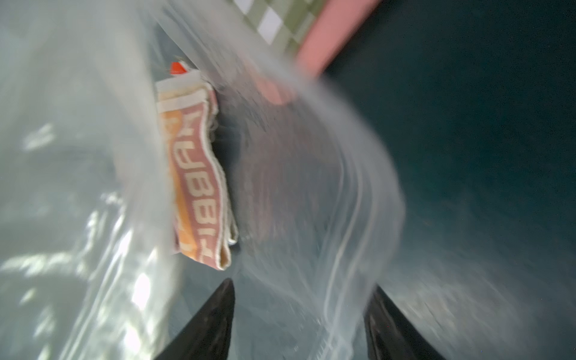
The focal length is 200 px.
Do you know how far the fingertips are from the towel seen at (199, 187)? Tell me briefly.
The distance separating the towel seen at (199, 187) from the fingertips is 21.1 centimetres.
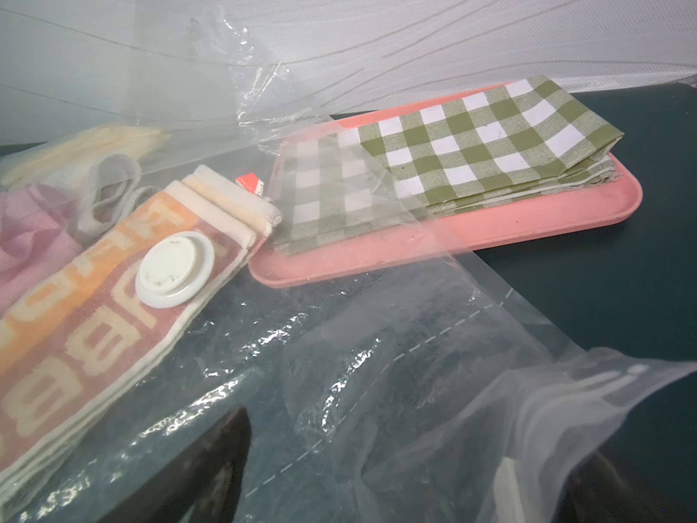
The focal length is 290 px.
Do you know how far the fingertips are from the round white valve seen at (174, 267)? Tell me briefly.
The distance separating the round white valve seen at (174, 267) from the fingertips is 20.3 centimetres.
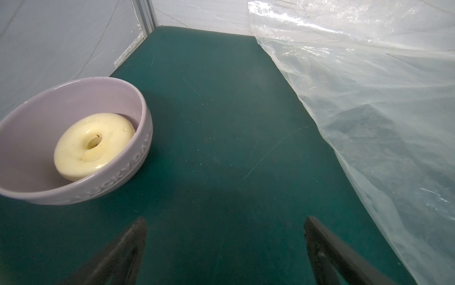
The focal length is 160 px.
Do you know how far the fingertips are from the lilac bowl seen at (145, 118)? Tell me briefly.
The distance separating the lilac bowl seen at (145, 118) from the fingertips is 11.3 centimetres.
